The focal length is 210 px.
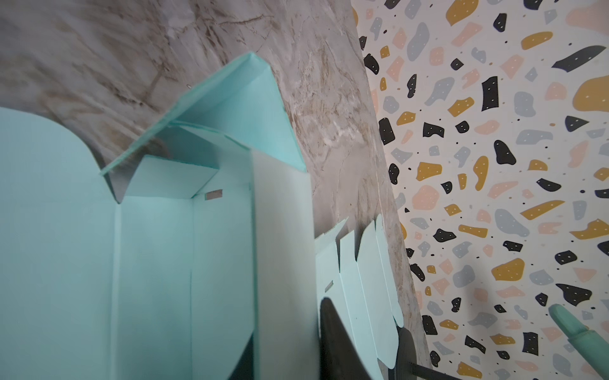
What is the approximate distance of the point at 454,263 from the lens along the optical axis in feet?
1.666

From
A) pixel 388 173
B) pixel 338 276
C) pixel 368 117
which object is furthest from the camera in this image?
pixel 388 173

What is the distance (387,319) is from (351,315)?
0.421 feet

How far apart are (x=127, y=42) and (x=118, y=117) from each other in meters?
0.048

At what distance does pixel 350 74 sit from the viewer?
404mm

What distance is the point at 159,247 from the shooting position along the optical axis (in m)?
0.130

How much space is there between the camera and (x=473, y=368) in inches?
21.27

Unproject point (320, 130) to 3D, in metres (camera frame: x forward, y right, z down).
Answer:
(0.294, 0.029, -0.073)

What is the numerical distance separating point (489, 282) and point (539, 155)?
0.268 m

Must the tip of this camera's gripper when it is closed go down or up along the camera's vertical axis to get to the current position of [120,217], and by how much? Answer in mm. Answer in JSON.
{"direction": "up", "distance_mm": 35}

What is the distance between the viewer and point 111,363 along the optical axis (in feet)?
0.352

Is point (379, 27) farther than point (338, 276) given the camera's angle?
Yes

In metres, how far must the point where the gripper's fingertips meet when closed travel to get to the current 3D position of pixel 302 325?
0.030

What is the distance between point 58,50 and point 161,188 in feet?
0.267

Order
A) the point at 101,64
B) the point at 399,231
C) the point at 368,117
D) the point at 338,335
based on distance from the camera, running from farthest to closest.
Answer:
the point at 399,231 > the point at 368,117 > the point at 101,64 > the point at 338,335

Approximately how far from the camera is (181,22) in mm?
163

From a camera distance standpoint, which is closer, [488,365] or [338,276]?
[338,276]

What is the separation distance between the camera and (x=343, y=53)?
391 mm

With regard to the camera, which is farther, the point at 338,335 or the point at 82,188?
the point at 82,188

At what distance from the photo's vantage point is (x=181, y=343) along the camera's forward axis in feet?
0.433

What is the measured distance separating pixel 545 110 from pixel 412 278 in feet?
1.390

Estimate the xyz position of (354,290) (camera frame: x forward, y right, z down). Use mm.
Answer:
(298, 77, 135)

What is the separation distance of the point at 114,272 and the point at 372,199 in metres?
0.376

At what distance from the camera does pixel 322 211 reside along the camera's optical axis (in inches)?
10.73

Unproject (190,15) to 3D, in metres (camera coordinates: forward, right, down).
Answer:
(0.170, -0.086, -0.128)

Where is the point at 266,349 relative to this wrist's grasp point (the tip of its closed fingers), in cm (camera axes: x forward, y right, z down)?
(-4.0, -0.7, -1.2)

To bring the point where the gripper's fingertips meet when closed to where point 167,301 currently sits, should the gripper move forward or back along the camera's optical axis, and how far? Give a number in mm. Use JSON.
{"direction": "forward", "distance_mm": 35}
